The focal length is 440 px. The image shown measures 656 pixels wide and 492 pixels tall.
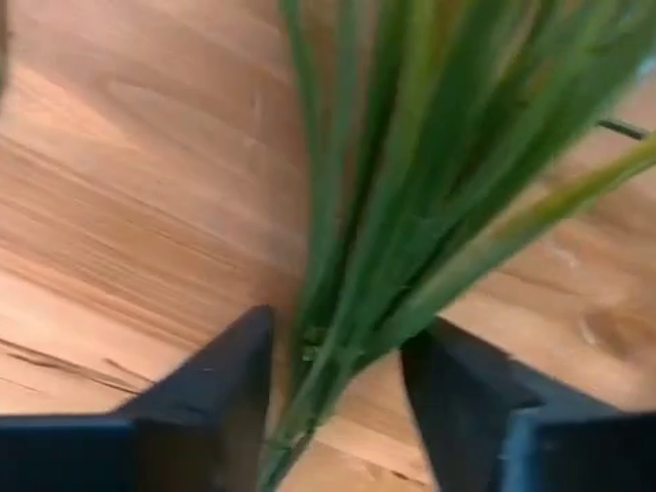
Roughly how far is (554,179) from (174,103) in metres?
0.08

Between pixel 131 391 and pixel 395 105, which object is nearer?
pixel 395 105

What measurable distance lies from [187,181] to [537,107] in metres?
0.07

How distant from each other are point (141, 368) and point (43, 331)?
0.03 m

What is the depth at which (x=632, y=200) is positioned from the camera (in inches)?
3.89

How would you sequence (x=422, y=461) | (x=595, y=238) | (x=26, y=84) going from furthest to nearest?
1. (x=422, y=461)
2. (x=595, y=238)
3. (x=26, y=84)

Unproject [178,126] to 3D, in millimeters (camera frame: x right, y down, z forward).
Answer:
(-30, -24, 86)

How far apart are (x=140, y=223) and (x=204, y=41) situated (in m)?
0.04

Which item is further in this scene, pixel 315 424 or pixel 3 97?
pixel 315 424

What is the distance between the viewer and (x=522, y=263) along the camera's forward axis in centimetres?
10.3

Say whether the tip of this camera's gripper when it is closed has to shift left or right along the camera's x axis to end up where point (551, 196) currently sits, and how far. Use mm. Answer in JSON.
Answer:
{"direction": "right", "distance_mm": 44}

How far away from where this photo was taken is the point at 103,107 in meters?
0.08

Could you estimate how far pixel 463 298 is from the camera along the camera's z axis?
0.11 metres

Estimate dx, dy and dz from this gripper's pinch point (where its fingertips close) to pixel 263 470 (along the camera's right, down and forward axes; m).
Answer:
(-0.022, 0.045, 0.014)

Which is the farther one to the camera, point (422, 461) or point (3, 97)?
point (422, 461)

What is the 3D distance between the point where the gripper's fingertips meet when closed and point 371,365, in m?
0.01

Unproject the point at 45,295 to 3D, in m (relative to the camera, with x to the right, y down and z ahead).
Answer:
(-0.065, 0.012, 0.098)

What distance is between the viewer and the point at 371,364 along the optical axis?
0.338 ft

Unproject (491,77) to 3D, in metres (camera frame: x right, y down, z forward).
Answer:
(0.030, -0.031, 0.084)

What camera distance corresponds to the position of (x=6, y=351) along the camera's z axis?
0.337 feet

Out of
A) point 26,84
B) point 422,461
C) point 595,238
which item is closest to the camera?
point 26,84

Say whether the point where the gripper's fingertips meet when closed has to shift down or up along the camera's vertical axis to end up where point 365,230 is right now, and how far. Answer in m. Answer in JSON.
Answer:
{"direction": "up", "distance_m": 0.022}

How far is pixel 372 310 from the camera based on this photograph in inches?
3.79

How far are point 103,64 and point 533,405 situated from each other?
0.09 m

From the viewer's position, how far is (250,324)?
9.0cm

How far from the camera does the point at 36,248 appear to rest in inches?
3.68

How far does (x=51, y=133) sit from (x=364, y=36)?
6.4 cm
